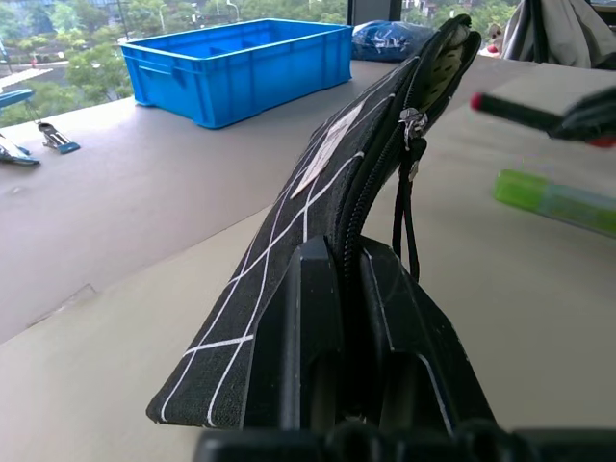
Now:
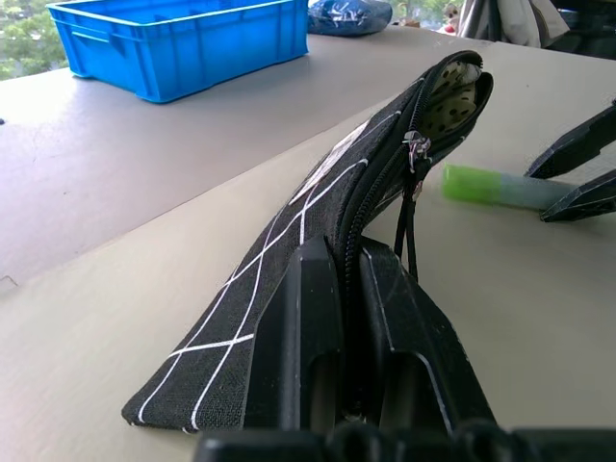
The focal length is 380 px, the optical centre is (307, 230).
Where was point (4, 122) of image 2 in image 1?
[79, 147]
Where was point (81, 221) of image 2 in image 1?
[147, 237]
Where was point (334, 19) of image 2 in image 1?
[377, 46]
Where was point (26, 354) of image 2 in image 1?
[105, 353]
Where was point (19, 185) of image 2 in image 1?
[94, 203]
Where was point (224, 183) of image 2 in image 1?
hidden
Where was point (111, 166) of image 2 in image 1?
[172, 186]
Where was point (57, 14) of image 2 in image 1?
[127, 51]
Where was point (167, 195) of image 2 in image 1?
[223, 214]
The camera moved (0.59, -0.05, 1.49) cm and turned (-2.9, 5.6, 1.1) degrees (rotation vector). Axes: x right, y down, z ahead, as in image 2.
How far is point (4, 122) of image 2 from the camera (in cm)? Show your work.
Same point in image 1: (79, 147)
Lens distortion: too large to triangulate
Depth ~ 36.3 cm
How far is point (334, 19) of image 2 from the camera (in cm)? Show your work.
Same point in image 1: (377, 46)
Lens distortion: small
With the camera's turn undone = (377, 46) rotated by (2.9, -5.6, -1.1) degrees = (337, 23)
Disparity in y = 23 - 19 = 4 px, too small to triangulate
Depth ~ 66.2 cm
